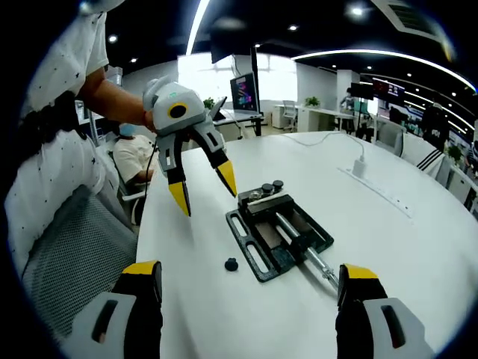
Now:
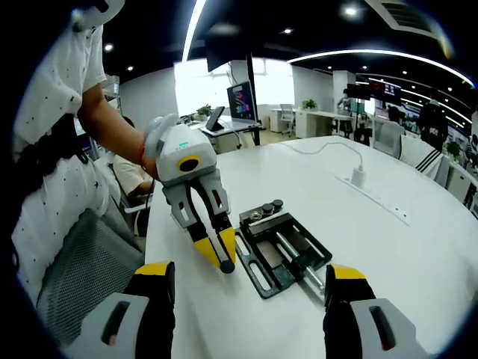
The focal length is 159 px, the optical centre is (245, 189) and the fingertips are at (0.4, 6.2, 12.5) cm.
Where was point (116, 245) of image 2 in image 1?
[108, 224]
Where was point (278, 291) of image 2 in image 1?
[277, 274]
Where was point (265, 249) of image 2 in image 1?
[264, 230]
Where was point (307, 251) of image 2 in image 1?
[308, 233]
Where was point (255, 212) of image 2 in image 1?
[254, 191]
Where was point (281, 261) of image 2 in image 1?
[280, 242]
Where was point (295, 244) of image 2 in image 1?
[295, 225]
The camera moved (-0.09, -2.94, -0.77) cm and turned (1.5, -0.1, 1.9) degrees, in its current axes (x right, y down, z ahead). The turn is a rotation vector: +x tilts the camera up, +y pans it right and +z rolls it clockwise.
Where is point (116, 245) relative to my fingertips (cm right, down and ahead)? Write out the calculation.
In image 1: (108, 224)
Lens distortion: too large to triangulate
Depth by eye ~ 21.0 cm
Right of the camera ~ -24.4 cm
Down from the camera ~ 10.6 cm
Offset = (right, down, depth) - fingertips = (-24.4, 10.6, 21.0) - (0.4, 6.2, 12.5) = (-24.8, 4.4, 8.5) cm
Between the fingers? no
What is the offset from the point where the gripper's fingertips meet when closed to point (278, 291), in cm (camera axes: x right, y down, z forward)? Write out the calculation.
In image 1: (277, 274)
Lens distortion: too large to triangulate
Depth by eye ~ 18.7 cm
Right of the camera ~ 4.7 cm
Down from the camera ~ 14.3 cm
Offset = (right, down, depth) - fingertips = (4.7, 14.3, 18.7) - (0.4, 6.2, 12.5) = (4.3, 8.1, 6.2) cm
Between the fingers? no
